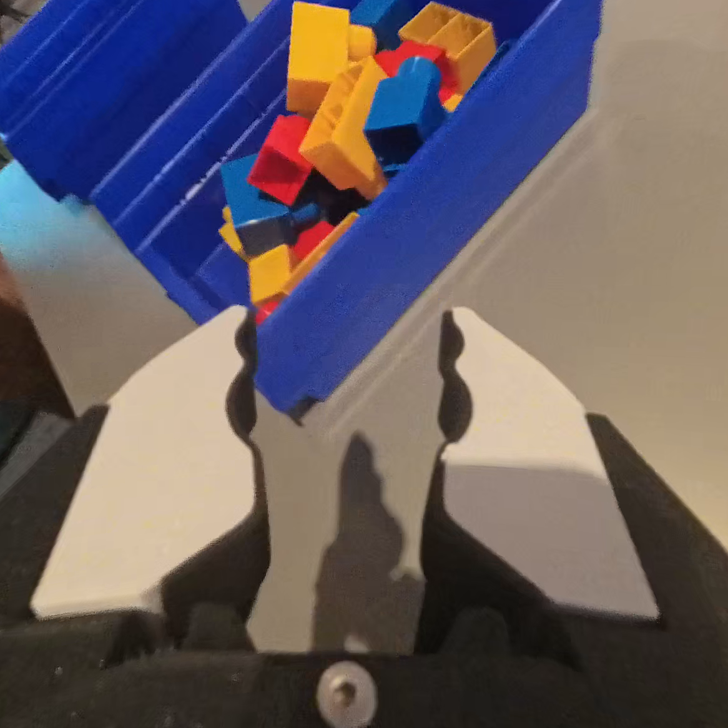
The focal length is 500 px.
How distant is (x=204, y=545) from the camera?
0.221ft

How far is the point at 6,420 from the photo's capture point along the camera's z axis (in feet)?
1.758

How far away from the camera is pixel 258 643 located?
0.280 metres

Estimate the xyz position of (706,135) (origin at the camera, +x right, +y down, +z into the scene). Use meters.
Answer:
(0.200, -0.135, 0.296)

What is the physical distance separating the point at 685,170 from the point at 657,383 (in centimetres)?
13.4

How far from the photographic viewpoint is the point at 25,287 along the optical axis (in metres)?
0.524

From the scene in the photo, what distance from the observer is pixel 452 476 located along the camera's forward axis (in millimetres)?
79

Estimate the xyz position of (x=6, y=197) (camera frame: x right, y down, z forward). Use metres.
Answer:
(-0.461, -0.217, 0.628)

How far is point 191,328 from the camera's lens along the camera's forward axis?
401 millimetres

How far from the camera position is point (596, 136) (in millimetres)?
325

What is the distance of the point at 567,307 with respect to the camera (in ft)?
0.945

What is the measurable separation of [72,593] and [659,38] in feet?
1.435

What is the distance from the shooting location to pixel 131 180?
0.357m

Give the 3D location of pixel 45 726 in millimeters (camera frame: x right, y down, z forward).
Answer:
(-30, 34, 47)

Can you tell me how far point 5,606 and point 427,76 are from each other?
0.932 ft
